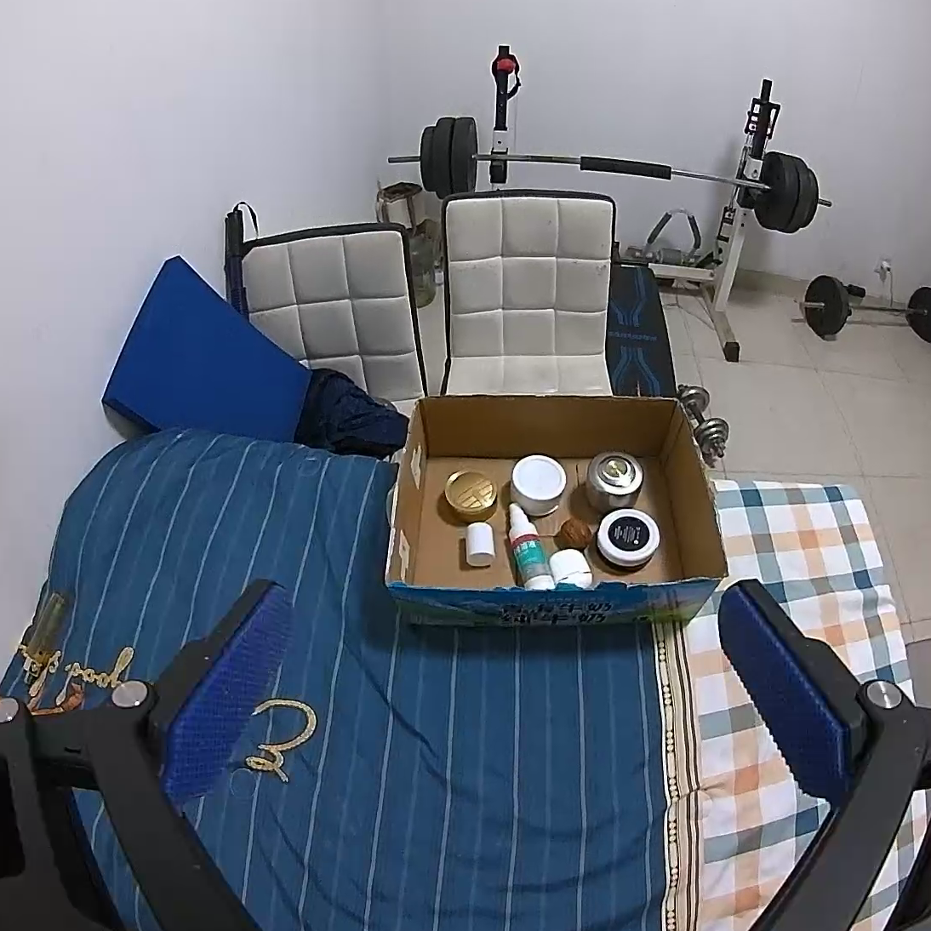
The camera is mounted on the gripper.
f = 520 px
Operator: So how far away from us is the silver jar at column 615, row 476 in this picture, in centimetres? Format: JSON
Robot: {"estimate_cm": 60.5}
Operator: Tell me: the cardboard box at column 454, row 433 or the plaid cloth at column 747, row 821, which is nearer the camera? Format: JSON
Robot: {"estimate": "plaid cloth"}
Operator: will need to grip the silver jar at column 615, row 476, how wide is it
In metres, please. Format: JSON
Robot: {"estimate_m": 0.068}
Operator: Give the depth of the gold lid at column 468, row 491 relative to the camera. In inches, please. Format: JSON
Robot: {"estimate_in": 24.5}
